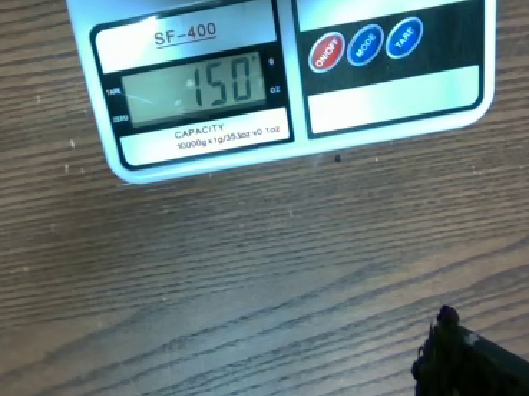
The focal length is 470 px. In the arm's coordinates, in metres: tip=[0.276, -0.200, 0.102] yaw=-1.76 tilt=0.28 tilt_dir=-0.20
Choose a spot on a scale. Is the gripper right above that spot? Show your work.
Scale: pixel (281, 43)
Where the gripper would land: (209, 214)
Error right in the image ≈ 0.026 m
Error up in the image ≈ 0.070 m
Image right, in the arm's axes = (cos(yaw), sin(yaw)) = (cos(-1.76), sin(-1.76)) = (-0.188, -0.982)
Image up, in the arm's axes = (-sin(yaw), cos(yaw)) = (0.982, -0.188)
Move = error right × image right + error up × image up = 0.026 × (-0.188, -0.982) + 0.070 × (0.982, -0.188) = (0.064, -0.039) m
Goal = tip + move = (0.276, -0.200) + (0.064, -0.039) = (0.340, -0.239) m
Distance to move = √(0.064² + (-0.039)²) = 0.075 m
Lined up (within 0.02 m)? 0.075 ≥ 0.02, so no
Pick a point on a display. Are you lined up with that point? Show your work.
Display: pixel (198, 88)
Where the gripper would land: (209, 214)
Error right in the image ≈ -0.004 m
Error up in the image ≈ 0.054 m
Image right, in the arm's axes = (cos(yaw), sin(yaw)) = (cos(-1.76), sin(-1.76)) = (-0.188, -0.982)
Image up, in the arm's axes = (-sin(yaw), cos(yaw)) = (0.982, -0.188)
Move = error right × image right + error up × image up = -0.004 × (-0.188, -0.982) + 0.054 × (0.982, -0.188) = (0.054, -0.006) m
Goal = tip + move = (0.276, -0.200) + (0.054, -0.006) = (0.330, -0.206) m
Distance to move = √(0.054² + (-0.006)²) = 0.054 m
Lined up (within 0.02 m)? 0.054 ≥ 0.02, so no
